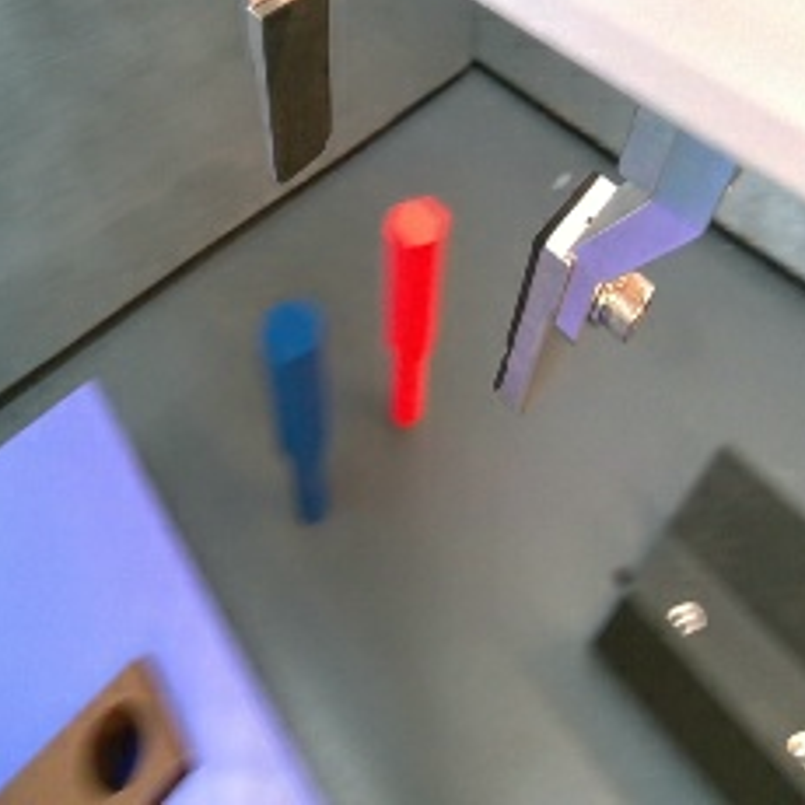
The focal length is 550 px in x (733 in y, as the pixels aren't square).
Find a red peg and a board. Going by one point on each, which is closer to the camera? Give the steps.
Red peg: at (414, 306), depth ≈ 23.4 cm
Board: at (124, 747), depth ≈ 18.4 cm
Compare the depths: 18.4 < 23.4
Closer: board
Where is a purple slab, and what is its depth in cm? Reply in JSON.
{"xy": [68, 596], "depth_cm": 19.7}
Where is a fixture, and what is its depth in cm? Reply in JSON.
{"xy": [729, 628], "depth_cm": 23.5}
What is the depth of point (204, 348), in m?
0.32
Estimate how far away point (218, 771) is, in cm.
17.0
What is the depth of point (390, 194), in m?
0.39
